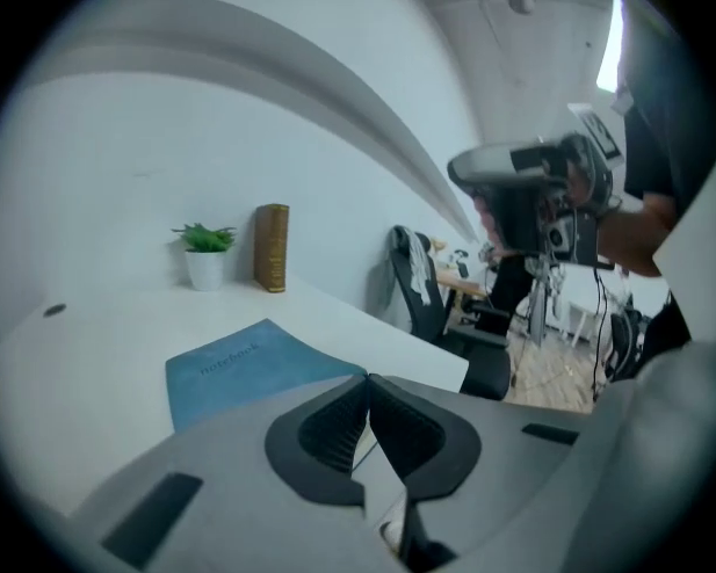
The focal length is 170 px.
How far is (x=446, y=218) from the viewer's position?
173.9 centimetres

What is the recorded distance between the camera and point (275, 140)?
416 millimetres

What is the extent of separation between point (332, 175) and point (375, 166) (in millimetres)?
288

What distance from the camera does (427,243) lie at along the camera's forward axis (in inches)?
43.87

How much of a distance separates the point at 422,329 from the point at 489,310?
1.765 feet

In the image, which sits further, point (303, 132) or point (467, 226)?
point (467, 226)

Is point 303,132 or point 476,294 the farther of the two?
point 476,294

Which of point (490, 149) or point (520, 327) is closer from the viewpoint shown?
point (490, 149)

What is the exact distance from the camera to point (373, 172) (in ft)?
2.503

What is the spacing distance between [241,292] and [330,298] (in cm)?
22.9

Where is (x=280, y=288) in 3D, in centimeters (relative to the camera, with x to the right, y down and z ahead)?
(-20.5, 0.4, 43.9)

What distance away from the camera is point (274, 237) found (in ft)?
1.274

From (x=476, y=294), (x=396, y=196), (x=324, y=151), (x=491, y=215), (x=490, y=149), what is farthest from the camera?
(x=476, y=294)

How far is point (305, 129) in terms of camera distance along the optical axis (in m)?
0.465

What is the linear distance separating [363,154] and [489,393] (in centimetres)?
113.6

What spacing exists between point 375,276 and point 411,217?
0.520m

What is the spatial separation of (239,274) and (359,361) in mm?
452

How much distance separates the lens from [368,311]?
3.578 feet

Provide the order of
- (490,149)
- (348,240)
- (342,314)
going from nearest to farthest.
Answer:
(490,149) < (342,314) < (348,240)

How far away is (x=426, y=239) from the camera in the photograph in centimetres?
110.3

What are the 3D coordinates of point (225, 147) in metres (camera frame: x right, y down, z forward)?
(-0.352, -0.370, 0.327)

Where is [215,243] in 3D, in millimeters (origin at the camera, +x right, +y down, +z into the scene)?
(-323, -99, 327)

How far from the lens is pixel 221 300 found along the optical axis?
0.332 meters
